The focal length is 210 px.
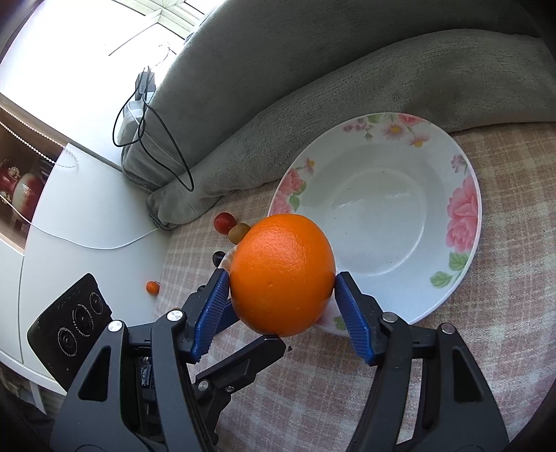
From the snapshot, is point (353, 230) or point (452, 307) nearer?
point (452, 307)

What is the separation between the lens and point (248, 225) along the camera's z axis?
0.928 feet

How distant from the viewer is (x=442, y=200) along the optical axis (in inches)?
4.42

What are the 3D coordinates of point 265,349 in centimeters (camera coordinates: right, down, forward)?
(-0.7, 6.7, 9.7)

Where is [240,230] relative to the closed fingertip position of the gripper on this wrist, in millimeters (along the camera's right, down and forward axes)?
(-48, -23, 127)

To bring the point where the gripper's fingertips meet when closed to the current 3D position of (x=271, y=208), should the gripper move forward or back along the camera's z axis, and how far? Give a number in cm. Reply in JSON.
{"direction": "forward", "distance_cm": 7.8}

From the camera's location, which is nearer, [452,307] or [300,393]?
[452,307]

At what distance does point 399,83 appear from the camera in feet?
0.42

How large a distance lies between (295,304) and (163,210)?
0.45m

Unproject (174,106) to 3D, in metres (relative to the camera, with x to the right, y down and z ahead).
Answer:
(-0.140, -0.152, 0.234)

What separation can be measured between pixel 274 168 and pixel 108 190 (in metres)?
0.46

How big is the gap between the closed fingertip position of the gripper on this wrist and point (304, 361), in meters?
0.09

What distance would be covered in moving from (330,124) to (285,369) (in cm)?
23.4

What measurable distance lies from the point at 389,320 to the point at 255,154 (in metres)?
0.21

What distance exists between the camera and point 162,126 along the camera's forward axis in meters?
0.27

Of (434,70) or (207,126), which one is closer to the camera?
(434,70)

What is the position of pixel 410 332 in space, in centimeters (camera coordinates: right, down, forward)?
(4.9, 4.3, 6.1)

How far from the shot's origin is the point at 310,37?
0.444 feet

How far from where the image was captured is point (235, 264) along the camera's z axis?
0.11 meters

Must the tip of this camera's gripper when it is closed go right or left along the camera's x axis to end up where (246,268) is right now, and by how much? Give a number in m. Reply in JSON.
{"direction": "left", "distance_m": 0.018}

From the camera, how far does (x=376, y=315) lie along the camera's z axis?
76 millimetres

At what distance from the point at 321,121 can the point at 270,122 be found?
5.7 centimetres

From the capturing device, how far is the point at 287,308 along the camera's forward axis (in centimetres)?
9.9

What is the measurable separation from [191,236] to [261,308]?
35.1 centimetres

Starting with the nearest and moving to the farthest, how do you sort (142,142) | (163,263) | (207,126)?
1. (207,126)
2. (142,142)
3. (163,263)

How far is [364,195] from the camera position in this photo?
17.2cm

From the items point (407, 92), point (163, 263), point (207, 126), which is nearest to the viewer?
point (407, 92)
